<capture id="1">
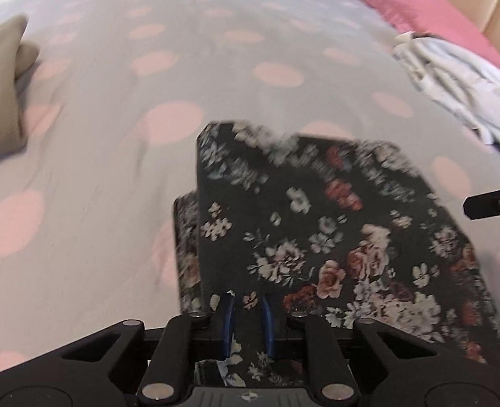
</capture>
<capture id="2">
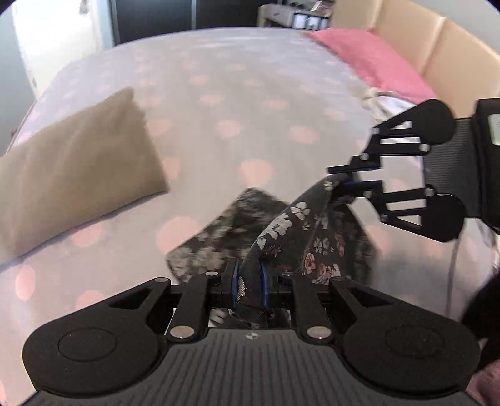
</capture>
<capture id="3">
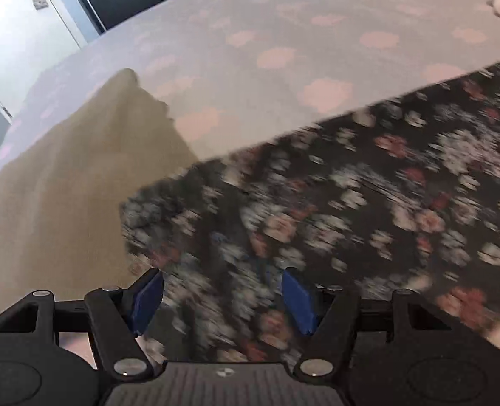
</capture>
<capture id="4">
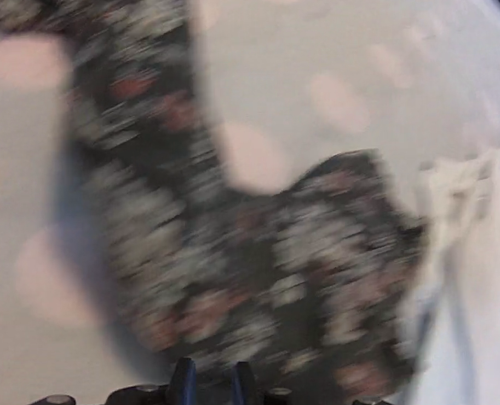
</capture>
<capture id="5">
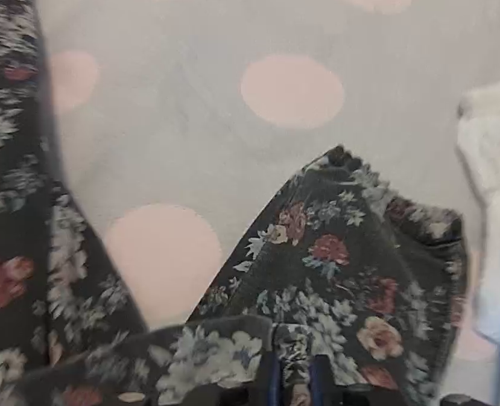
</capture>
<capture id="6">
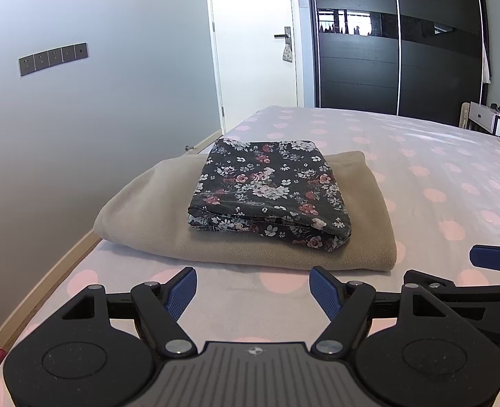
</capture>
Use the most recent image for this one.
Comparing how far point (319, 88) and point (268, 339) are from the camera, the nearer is point (268, 339).
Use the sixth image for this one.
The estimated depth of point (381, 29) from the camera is 160.0 centimetres.
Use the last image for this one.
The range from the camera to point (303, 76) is 216.4 centimetres.
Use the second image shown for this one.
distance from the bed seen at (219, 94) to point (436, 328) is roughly 60.0 centimetres
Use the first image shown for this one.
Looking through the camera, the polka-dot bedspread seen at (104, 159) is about 24.4 centimetres away.
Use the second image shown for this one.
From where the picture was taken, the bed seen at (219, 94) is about 53.3 centimetres away.
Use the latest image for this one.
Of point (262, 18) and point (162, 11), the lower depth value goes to point (162, 11).
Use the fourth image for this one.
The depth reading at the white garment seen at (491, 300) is 30.2 centimetres.
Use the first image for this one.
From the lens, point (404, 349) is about 7.4 centimetres away.
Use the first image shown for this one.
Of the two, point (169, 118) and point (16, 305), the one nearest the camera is point (16, 305).
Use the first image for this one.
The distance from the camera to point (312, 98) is 35.5 centimetres.
